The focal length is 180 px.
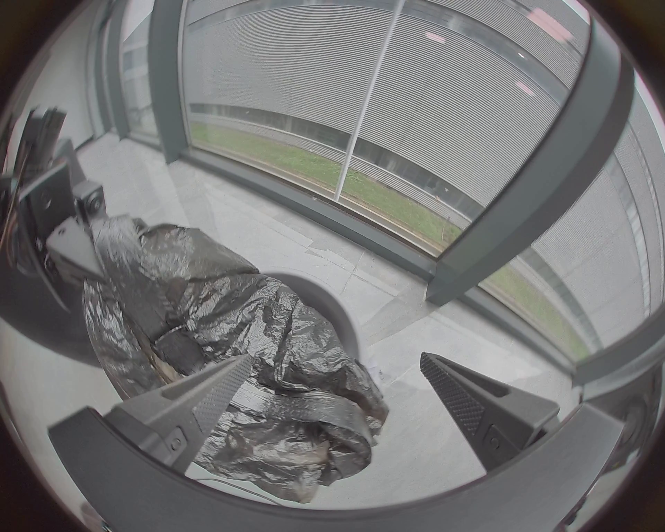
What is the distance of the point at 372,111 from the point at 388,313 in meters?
0.572

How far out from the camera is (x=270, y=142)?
1.885 ft

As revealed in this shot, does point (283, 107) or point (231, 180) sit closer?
point (283, 107)

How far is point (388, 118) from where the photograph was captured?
37.9 cm

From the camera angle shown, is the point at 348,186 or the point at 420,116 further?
the point at 348,186

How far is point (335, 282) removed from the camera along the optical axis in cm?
52.2

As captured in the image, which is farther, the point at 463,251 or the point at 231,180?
the point at 231,180

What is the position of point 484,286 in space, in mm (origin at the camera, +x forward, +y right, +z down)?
(579, 610, 76)

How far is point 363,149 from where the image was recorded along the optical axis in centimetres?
47.2

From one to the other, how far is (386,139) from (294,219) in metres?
0.393

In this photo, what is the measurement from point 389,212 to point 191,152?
103.3 cm

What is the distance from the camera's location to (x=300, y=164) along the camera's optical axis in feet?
1.960

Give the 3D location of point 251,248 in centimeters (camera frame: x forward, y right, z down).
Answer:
(52.4, -25.0, -5.9)

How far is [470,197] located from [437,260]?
0.250m

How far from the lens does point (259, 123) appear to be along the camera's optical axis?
1.736ft

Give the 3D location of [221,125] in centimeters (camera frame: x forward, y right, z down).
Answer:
(58.7, -49.0, -63.0)

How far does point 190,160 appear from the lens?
0.693 metres

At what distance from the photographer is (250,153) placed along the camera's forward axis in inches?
25.35

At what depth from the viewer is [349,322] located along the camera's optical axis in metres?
0.229

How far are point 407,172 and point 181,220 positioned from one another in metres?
0.776

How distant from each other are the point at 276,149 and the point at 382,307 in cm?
67.5
